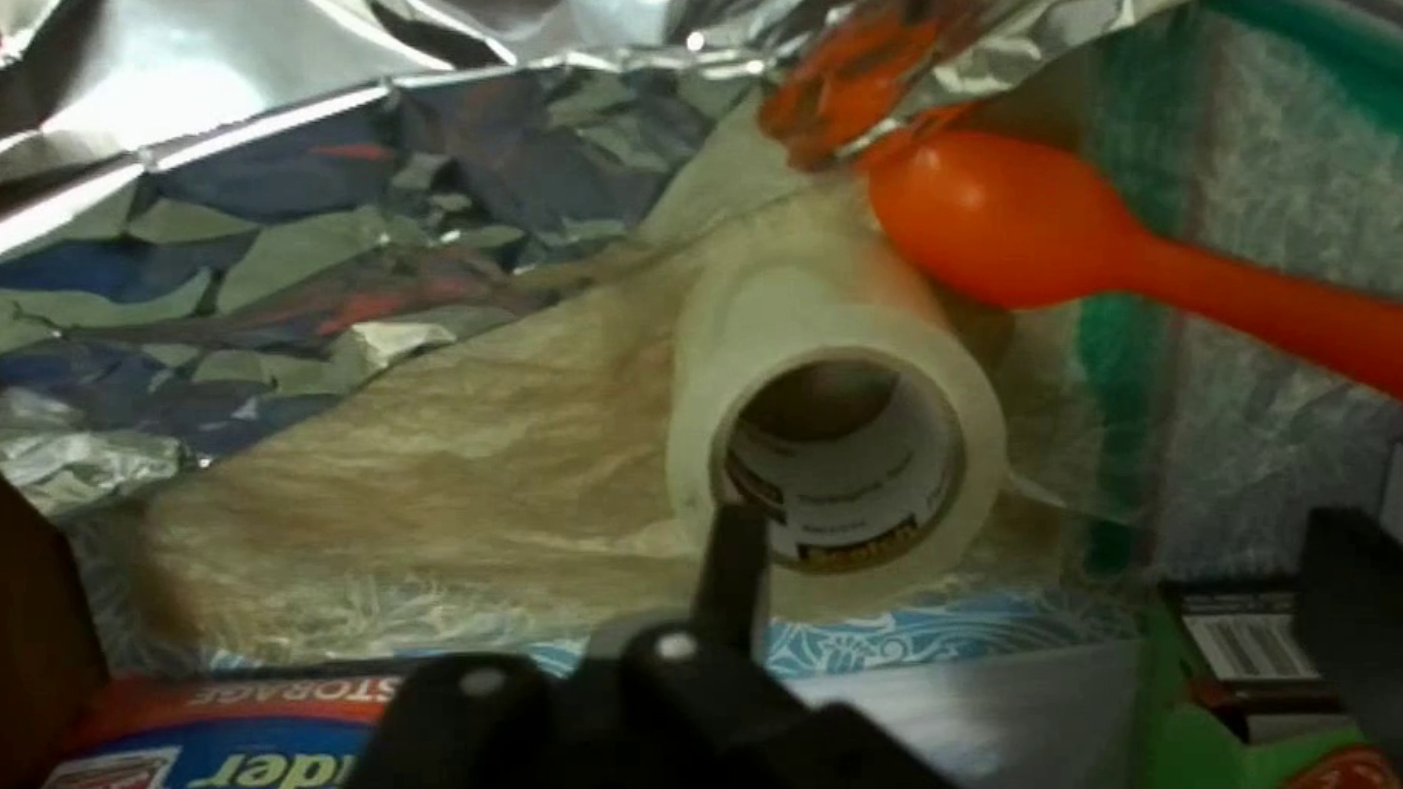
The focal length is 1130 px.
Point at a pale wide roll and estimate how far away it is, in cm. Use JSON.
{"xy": [836, 419], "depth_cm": 23.6}
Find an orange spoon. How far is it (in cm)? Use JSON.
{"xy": [1001, 214], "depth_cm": 21.5}
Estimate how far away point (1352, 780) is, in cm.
22.0
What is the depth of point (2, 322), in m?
0.180
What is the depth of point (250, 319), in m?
0.196
